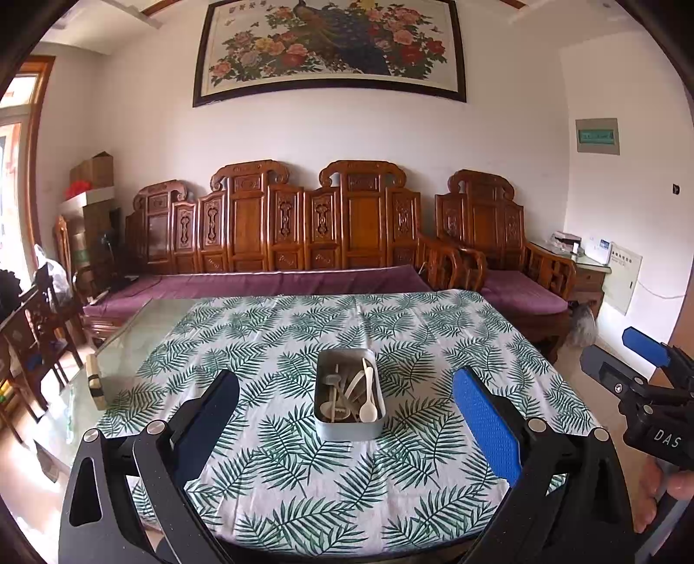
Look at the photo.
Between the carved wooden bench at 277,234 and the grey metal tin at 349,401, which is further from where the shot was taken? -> the carved wooden bench
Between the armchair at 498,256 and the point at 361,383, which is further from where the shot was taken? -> the armchair at 498,256
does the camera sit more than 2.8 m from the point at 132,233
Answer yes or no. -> no
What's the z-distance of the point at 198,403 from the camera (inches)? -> about 3.3 in
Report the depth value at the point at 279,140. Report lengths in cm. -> about 138.7 cm
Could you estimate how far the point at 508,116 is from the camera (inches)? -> about 51.6 in
